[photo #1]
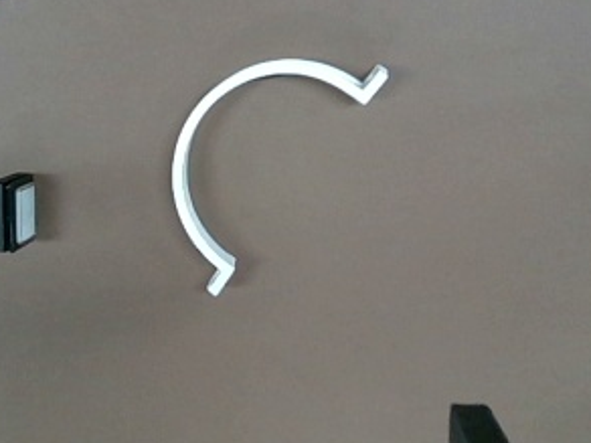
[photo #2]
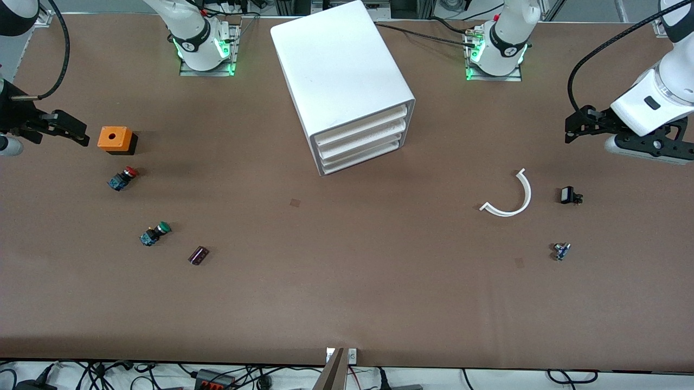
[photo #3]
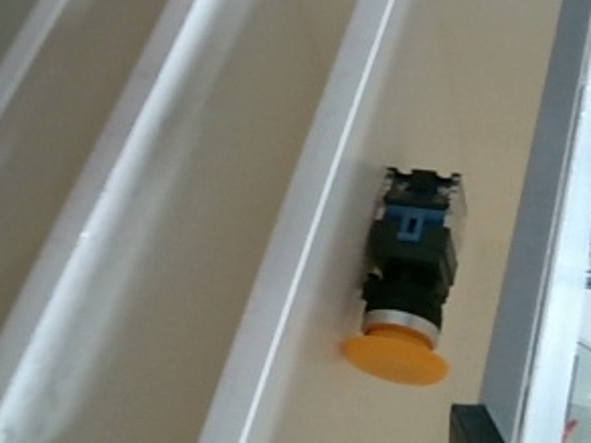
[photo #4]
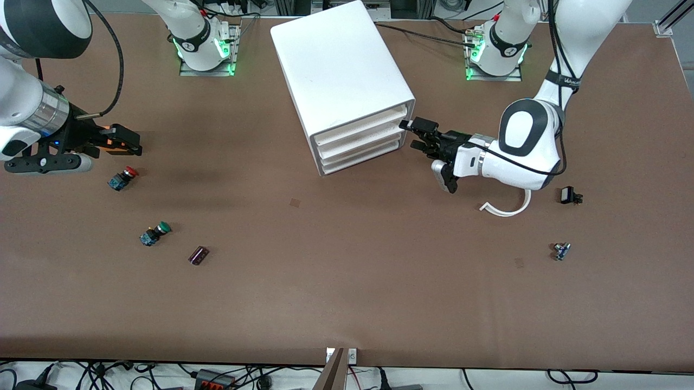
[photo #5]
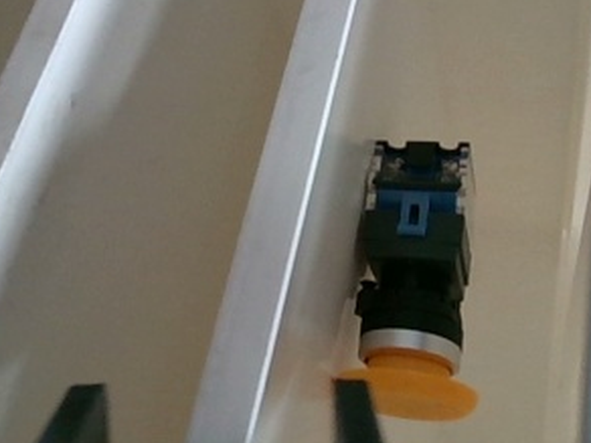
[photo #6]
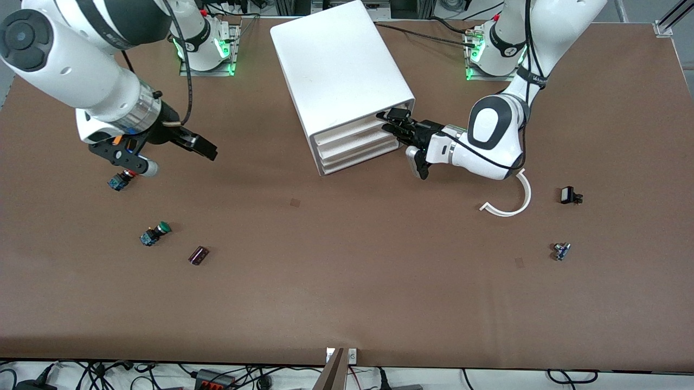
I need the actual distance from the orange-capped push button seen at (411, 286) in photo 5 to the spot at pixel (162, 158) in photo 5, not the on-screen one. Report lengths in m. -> 0.079
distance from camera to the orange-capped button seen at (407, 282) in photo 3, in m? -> 0.289
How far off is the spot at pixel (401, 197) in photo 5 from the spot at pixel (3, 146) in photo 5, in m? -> 0.111
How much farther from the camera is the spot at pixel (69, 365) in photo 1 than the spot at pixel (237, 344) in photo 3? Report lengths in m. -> 0.376
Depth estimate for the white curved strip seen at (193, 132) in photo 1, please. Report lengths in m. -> 0.532
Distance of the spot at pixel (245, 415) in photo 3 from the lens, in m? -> 0.210
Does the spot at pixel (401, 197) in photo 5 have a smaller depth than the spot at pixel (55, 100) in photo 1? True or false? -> True
